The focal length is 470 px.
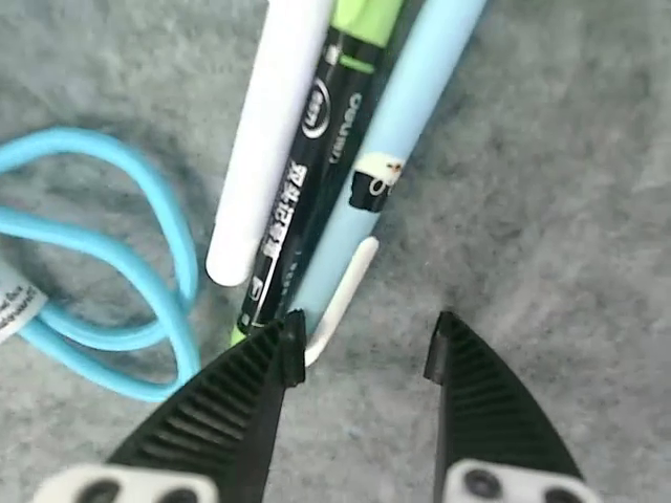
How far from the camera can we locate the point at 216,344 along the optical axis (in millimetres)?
142

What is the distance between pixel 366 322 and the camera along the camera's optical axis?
0.448 ft

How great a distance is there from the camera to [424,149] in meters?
0.119

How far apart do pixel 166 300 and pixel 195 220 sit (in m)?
0.022

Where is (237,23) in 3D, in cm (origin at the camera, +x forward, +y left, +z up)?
(11.1, 2.5, 5.3)

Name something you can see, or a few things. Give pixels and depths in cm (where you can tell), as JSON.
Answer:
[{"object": "white tag", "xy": [14, 303]}, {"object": "green-and-black pen", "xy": [316, 168], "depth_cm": 11.1}, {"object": "light blue pen", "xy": [415, 105], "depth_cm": 10.2}, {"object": "blue cord", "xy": [182, 244]}]

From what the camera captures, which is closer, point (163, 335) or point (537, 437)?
point (537, 437)

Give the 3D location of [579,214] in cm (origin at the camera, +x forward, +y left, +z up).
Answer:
(12.3, -6.0, 1.0)

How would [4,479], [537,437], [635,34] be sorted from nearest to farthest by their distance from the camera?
1. [537,437]
2. [635,34]
3. [4,479]

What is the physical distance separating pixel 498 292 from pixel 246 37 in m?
0.092

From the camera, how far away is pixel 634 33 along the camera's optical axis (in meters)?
0.109

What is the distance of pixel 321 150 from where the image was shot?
10.9cm

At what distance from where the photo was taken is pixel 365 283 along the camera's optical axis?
132mm

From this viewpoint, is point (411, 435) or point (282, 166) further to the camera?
point (411, 435)

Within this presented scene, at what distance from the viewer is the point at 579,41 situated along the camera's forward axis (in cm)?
11.0

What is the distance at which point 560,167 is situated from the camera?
0.119m

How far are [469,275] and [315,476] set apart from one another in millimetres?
86

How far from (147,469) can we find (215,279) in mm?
56
